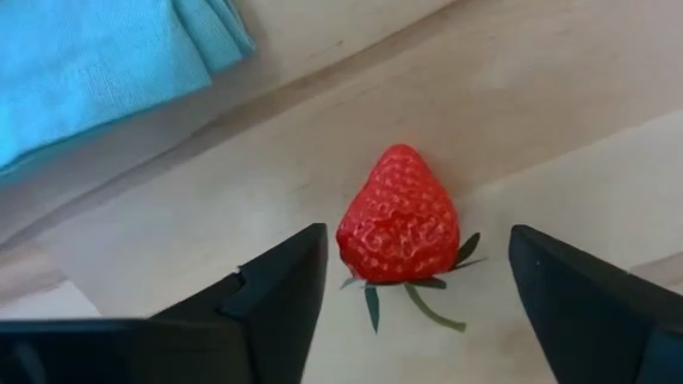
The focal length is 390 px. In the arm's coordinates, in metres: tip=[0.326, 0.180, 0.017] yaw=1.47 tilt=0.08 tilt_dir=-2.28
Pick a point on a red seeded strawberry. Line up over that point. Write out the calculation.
Red seeded strawberry: at (399, 217)
Going straight down, the gripper lands at: (420, 241)
Error right in the image ~ -0.005 m
Error up in the image ~ 0.013 m
Image right, in the arm's axes = (cos(yaw), sin(yaw)) = (cos(1.47), sin(1.47)) = (0.101, 0.995)
Image up, in the arm's axes = (-sin(yaw), cos(yaw)) = (-0.995, 0.101)
Move = error right * image right + error up * image up = -0.005 * (0.101, 0.995) + 0.013 * (-0.995, 0.101) = (-0.013, -0.004) m
Goal = tip + move = (0.326, 0.180) + (-0.013, -0.004) = (0.313, 0.176) m
Distance to move = sqrt((-0.013)**2 + (-0.004)**2) = 0.014 m
Already lined up (within 0.02 m)? 0.014 < 0.02, so yes
